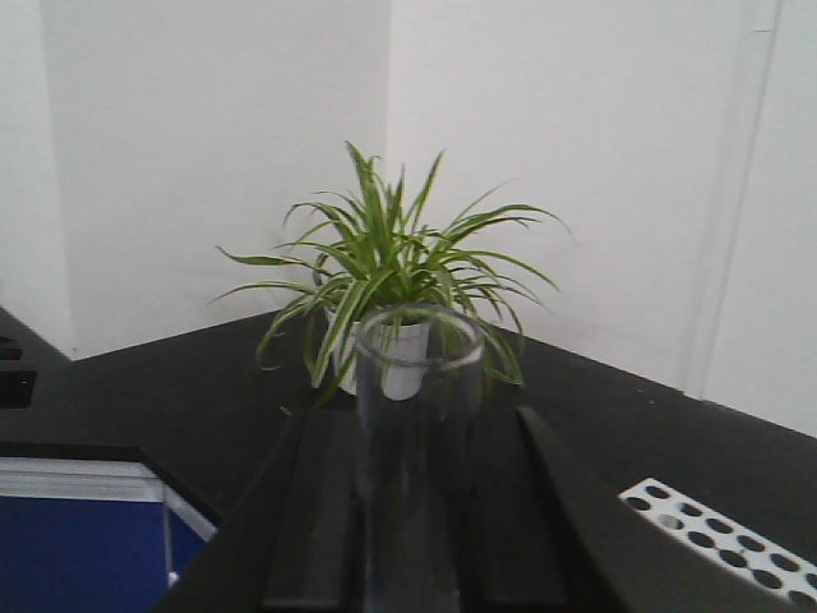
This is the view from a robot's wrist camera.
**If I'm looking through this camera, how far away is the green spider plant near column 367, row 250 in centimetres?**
94.4 cm

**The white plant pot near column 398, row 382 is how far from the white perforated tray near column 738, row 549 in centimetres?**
57.7 cm

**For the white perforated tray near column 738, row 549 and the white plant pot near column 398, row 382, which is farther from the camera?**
the white perforated tray

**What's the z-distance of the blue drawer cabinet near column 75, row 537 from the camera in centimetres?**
87.5 cm

